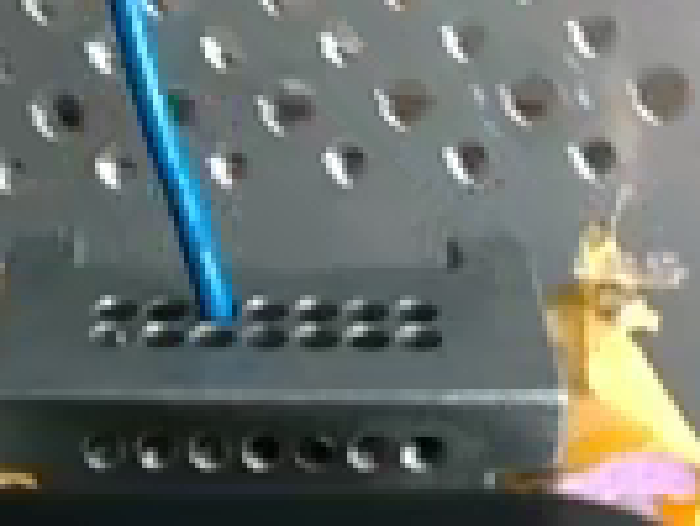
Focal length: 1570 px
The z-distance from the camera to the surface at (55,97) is 268 mm.
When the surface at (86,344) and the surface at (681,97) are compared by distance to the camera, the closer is the surface at (86,344).
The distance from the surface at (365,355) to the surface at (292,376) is 6 mm.
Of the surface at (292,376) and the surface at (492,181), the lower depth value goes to the surface at (292,376).
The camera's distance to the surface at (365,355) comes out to 112 mm.
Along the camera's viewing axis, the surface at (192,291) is 117 mm out.
